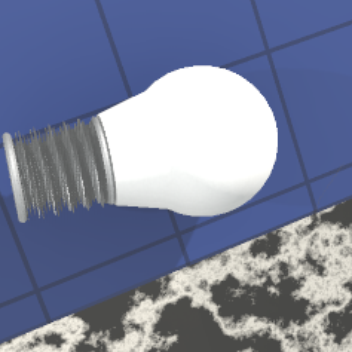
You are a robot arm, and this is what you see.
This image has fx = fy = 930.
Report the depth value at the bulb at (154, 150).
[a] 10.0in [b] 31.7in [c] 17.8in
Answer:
a
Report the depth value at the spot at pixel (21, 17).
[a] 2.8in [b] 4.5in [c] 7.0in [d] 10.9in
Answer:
d
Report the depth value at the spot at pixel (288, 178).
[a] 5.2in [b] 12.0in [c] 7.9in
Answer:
b
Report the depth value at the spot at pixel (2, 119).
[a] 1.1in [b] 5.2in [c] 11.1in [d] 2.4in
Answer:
c
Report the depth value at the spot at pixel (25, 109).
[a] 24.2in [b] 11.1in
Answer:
b
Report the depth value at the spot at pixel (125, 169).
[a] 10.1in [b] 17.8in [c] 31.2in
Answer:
a
